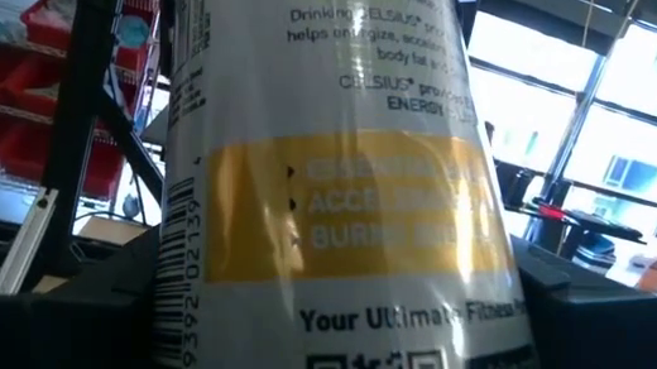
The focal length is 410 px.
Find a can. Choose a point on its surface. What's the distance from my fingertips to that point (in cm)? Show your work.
Where the fingertips would meet: at (320, 211), depth ~ 10.9 cm
Can: at (336, 263), depth ~ 5.2 cm
Ahead = object depth - fingertip depth = 5.2 - 10.9 = -5.7 cm
Right of the fingertips ~ -0.3 cm
Down from the fingertips ~ -0.3 cm
Distance = sqrt(ahead**2 + right**2 + down**2) = sqrt((-5.7)**2 + (-0.3)**2 + (-0.3)**2) = 5.7 cm
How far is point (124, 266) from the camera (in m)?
0.067
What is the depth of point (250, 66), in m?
0.062
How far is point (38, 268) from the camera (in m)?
0.471
